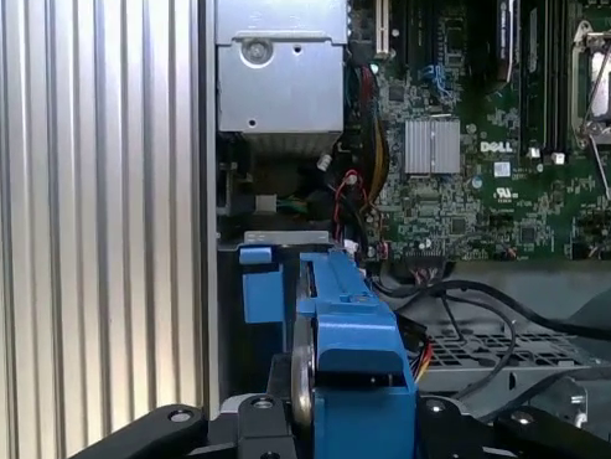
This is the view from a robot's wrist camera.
From where this photo was taken, how far away is point column 593, row 41 (inches)? -> 15 inches
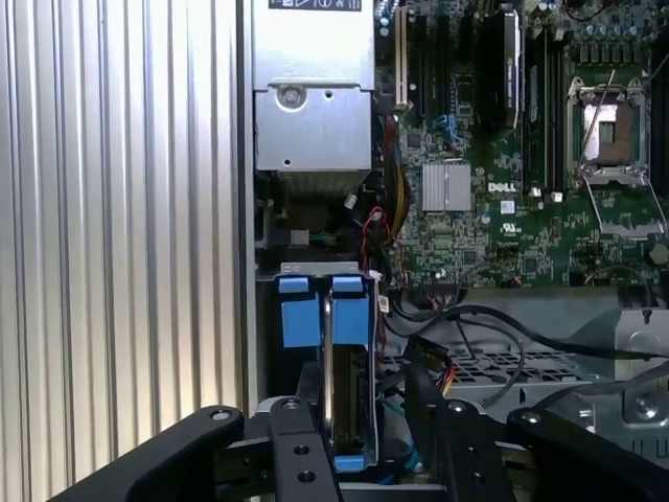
From where this photo was taken, how far away is point column 526, row 95 (inches)? -> 14 inches
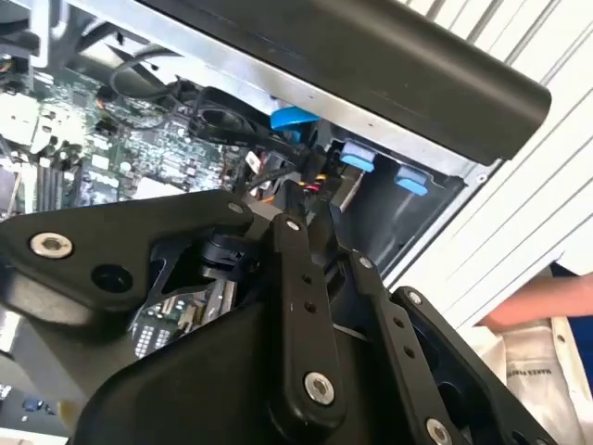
From where this photo was taken, how far away is point column 120, row 292 (inches)? -> 3 inches
